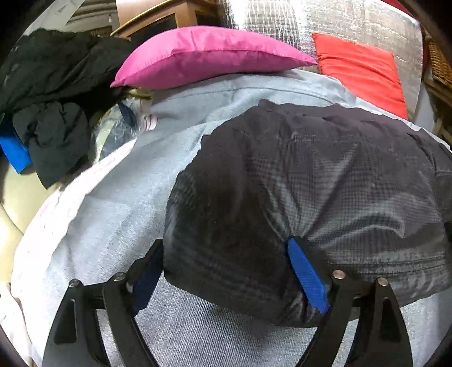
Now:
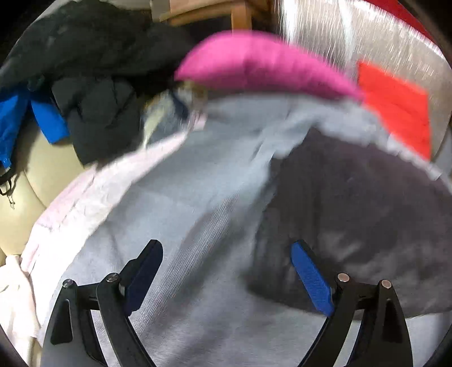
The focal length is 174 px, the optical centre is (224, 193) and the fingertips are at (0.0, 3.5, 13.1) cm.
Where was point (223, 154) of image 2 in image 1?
[168, 148]
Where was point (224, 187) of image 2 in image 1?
[167, 179]
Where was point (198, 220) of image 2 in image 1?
[147, 219]
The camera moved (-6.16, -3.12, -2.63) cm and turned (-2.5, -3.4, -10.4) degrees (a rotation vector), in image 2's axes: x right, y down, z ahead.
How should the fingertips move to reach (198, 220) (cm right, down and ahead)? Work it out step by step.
Match in image 1: (147, 219)
Lens distortion: too large to triangulate
Estimated depth ≈ 21.5 cm
Right of the camera = (x - centre x) × depth / focal length = (198 - 224) × 21.5 / 174 = -3.2 cm
Down from the camera = (y - centre y) × depth / focal length = (220 - 193) × 21.5 / 174 = 3.3 cm
From the fingertips = (right, down, depth) - fingertips = (-3.2, 3.3, 21.5) - (0.0, 3.5, 13.1) = (-3.2, -0.2, 8.4) cm
Would closing now pinch that exact spot? no
